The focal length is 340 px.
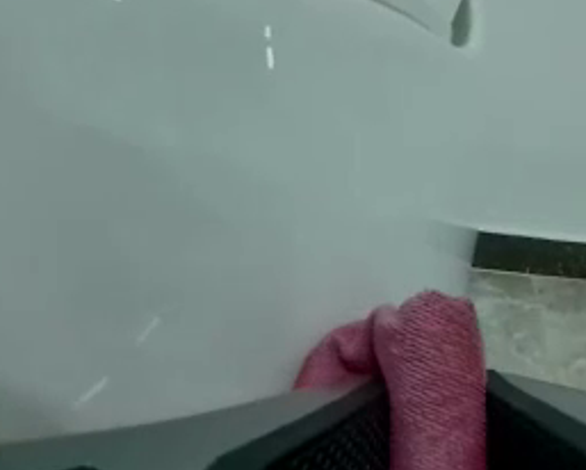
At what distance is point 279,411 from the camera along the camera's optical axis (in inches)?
3.53

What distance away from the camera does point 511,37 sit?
529 mm

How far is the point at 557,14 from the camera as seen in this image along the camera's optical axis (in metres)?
0.462

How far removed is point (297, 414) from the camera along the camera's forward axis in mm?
87

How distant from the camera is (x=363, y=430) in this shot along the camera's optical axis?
0.295ft

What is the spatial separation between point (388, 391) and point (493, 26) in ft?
2.417

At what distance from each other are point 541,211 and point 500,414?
70.6cm

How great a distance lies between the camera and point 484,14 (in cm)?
54.2

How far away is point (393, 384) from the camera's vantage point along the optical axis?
95 millimetres

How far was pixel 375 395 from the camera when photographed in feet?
0.311

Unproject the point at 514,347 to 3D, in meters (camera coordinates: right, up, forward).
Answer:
(0.331, -0.189, 0.454)

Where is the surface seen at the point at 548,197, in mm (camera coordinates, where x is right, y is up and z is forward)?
(523, 78, 583)

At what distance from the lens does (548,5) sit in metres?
0.466

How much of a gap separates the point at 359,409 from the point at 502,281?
70.0cm

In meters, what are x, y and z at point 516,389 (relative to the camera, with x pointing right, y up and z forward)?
(0.058, -0.046, 0.079)
